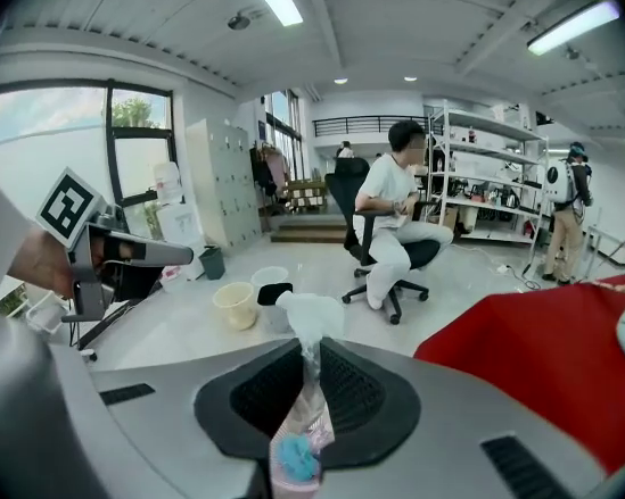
[request] Say which is nearer to the lens: the seated person at 394,226 or the spot at pixel 413,281.
[reply] the seated person at 394,226
[request] Which sits closer to the camera, the spot at pixel 352,173 or the spot at pixel 330,263, in this frame?
[reply] the spot at pixel 352,173
[request] distance the seated person at 394,226 and the spot at pixel 203,230
[reply] 8 ft
[request] At what distance from the camera does the spot at pixel 307,189 appear?
[reply] 11 ft
[request] Estimate how far the spot at pixel 330,263 lies from the spot at pixel 307,189 in the physical scene.
[reply] 6 ft
[request] Is the spot at pixel 359,318 nearer the camera than the spot at pixel 203,230, or is it the reverse?
[reply] the spot at pixel 359,318
[request] In this picture, how far from the camera is the spot at pixel 310,197?
[reply] 11 ft
